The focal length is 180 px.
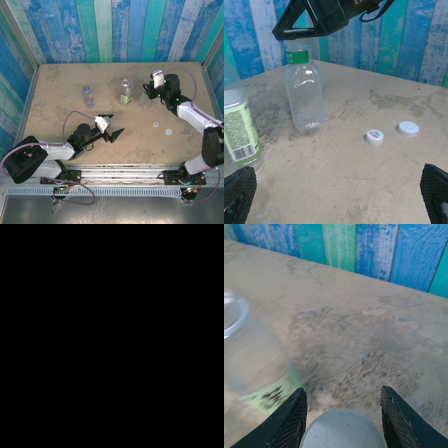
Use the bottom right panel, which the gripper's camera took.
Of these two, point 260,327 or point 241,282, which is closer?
point 260,327

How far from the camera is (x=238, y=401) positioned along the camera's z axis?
292mm

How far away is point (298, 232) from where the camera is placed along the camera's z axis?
0.496 m

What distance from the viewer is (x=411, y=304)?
0.383 meters

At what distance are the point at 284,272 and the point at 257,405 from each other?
0.392 m

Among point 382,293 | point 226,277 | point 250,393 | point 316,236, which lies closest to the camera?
point 250,393

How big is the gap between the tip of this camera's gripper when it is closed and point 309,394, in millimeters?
206

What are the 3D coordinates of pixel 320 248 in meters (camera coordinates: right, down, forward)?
(-0.041, -0.238, 0.494)

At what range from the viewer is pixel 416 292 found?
403 millimetres

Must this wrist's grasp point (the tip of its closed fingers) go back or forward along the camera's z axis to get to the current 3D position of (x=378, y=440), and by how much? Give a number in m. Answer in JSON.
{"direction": "back", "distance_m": 0.019}

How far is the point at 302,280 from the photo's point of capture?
46.7cm

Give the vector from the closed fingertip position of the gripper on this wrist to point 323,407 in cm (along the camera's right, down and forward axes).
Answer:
(-2.2, 7.4, 17.8)

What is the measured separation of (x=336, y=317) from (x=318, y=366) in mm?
116

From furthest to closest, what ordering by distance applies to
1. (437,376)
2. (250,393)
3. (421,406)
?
(437,376), (421,406), (250,393)

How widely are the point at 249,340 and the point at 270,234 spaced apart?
1.216 feet

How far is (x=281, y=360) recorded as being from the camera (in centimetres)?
33.0

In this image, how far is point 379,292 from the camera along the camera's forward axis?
41.4cm

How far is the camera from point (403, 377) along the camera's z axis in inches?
11.38

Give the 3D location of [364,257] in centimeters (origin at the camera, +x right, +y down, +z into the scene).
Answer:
(7.0, -19.3, 44.3)

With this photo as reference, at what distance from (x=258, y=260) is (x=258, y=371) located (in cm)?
37.7

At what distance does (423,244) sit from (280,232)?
15.65 inches

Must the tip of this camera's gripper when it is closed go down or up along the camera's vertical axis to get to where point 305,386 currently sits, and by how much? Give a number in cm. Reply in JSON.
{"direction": "down", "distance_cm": 4.9}

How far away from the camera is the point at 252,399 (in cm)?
18.1

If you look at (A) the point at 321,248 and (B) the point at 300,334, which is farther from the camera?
(A) the point at 321,248

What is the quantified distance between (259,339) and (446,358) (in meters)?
0.345

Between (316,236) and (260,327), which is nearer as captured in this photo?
(260,327)

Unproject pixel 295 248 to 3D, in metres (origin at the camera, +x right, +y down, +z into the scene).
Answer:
(-0.120, -0.259, 0.544)
